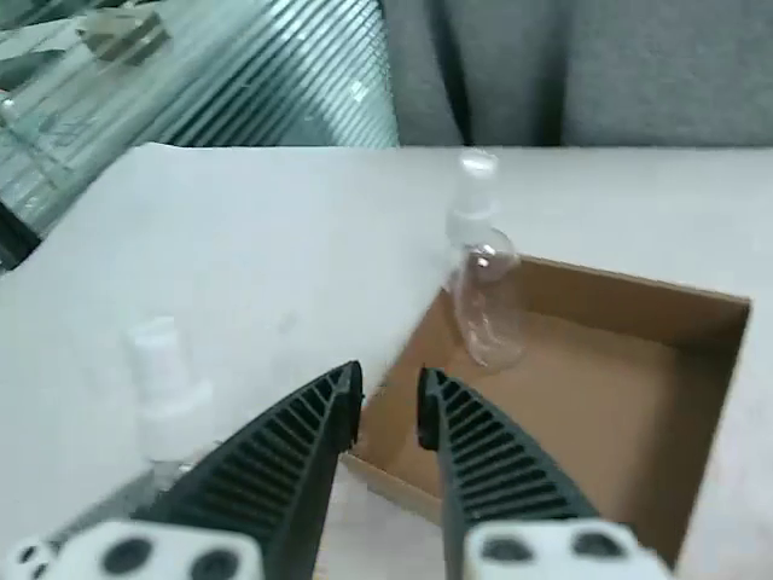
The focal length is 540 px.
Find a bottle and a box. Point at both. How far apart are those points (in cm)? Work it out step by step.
Bottle: pixel (487, 262), depth: about 27.9 cm
Box: pixel (619, 383), depth: about 30.5 cm
Gap in the image plane: about 10.2 cm
Depth gap = 30.5 - 27.9 = 2.6 cm
Total distance = sqrt(gap in the image plane^2 + depth gap^2) = sqrt(10.2^2 + 2.6^2) = 10.5 cm
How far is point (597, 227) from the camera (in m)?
0.383
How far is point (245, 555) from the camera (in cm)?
7.2
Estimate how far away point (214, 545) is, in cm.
7.3
